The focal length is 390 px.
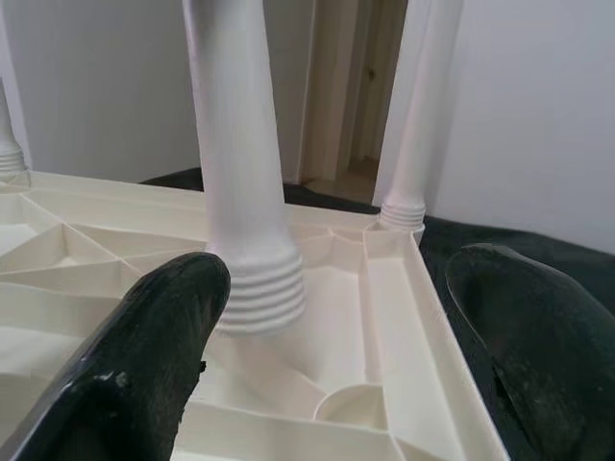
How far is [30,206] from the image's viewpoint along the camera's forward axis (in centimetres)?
33.9

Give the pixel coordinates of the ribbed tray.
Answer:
(78, 260)

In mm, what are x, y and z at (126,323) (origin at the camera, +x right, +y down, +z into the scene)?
(-30, 16, 64)

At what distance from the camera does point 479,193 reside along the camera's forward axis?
1.554 ft

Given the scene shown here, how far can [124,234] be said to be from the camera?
316mm

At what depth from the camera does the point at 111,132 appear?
849 millimetres

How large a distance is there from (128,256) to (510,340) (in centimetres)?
29.1

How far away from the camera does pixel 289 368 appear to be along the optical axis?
0.21 meters

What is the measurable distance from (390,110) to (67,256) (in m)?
0.40

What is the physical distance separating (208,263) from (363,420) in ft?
0.46

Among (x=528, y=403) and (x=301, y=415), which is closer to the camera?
(x=528, y=403)

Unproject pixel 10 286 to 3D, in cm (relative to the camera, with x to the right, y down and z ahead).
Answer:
(-18.1, 3.7, 23.5)

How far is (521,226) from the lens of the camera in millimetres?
460

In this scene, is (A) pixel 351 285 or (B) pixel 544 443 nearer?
(B) pixel 544 443

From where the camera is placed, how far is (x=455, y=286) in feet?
0.33

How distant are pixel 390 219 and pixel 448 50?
5.95 inches

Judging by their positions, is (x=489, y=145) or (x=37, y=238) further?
(x=489, y=145)

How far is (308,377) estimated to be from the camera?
214 millimetres
